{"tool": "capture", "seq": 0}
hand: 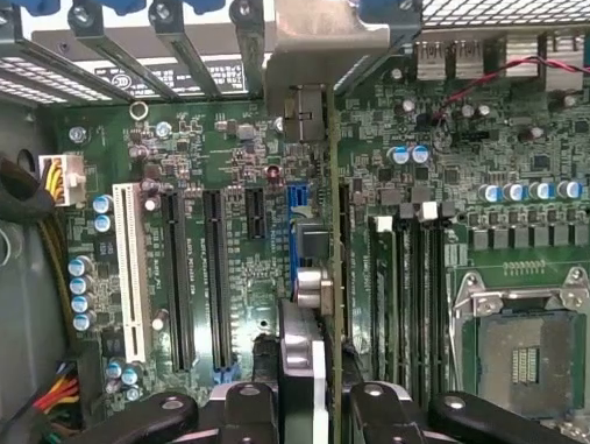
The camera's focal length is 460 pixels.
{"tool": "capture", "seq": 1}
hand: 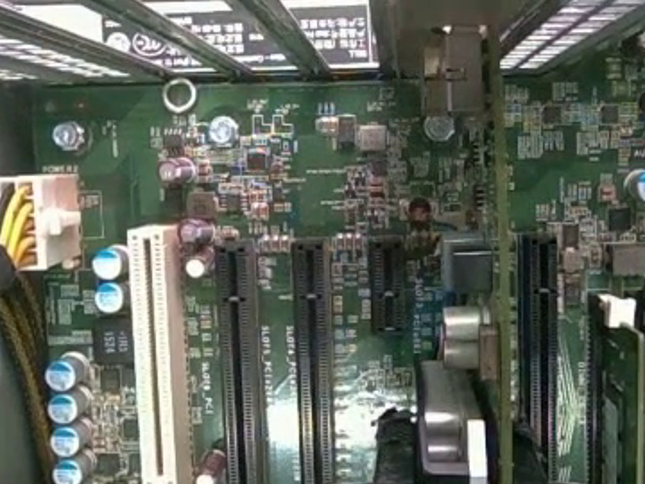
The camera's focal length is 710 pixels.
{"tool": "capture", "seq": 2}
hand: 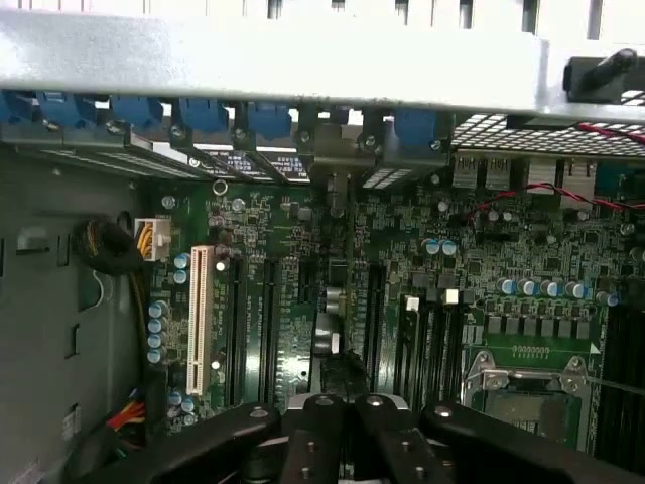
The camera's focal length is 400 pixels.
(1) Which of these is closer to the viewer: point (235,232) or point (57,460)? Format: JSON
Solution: {"result": "point (57,460)"}
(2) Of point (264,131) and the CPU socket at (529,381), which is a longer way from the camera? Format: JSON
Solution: {"result": "CPU socket at (529,381)"}
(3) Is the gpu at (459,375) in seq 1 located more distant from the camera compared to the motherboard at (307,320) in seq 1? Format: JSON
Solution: {"result": false}
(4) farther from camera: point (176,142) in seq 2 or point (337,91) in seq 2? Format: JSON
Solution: {"result": "point (176,142) in seq 2"}
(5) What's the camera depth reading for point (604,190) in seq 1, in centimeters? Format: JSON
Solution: {"result_cm": 18.4}
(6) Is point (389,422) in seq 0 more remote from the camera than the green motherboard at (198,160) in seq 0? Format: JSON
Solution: {"result": false}
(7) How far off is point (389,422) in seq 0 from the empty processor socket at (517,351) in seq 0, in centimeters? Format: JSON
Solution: {"result_cm": 18.1}
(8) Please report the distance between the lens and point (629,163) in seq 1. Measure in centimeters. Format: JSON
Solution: {"result_cm": 18.4}
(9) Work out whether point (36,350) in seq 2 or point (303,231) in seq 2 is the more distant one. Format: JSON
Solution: {"result": "point (303,231) in seq 2"}
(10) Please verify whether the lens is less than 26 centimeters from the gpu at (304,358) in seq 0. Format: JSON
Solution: {"result": true}
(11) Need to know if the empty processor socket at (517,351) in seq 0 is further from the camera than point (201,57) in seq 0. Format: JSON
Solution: {"result": true}
